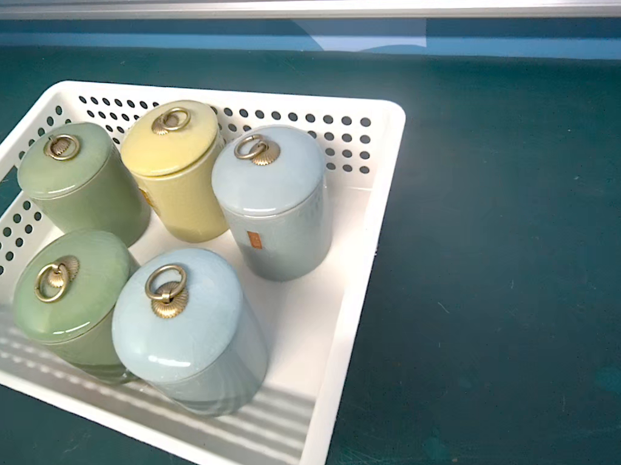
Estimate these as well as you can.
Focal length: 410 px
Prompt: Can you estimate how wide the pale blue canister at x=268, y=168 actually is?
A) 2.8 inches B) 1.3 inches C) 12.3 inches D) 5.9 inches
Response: A

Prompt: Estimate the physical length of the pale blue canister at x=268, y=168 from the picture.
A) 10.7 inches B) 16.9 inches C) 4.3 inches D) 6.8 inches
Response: C

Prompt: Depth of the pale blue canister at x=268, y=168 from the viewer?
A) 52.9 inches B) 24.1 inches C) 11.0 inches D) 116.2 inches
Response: C

